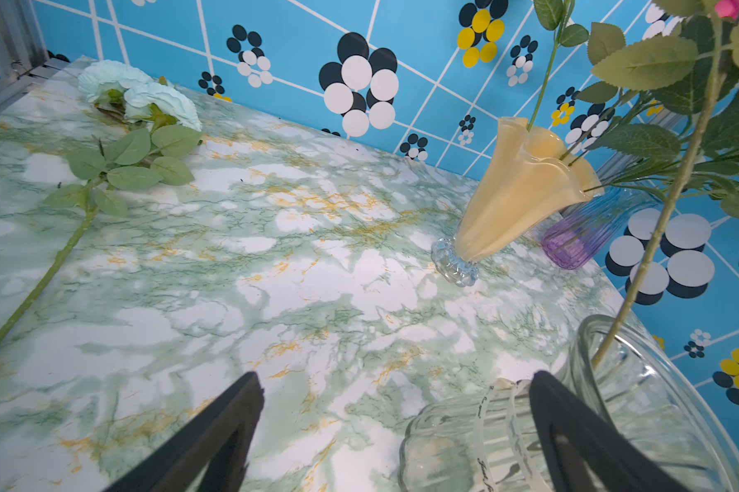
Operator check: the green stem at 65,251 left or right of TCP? Looks like left.
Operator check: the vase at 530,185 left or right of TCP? Looks like right.
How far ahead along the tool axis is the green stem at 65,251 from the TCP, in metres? 0.146 metres more.
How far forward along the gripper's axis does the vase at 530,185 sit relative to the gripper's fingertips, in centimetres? Roughly 24.5 centimetres.
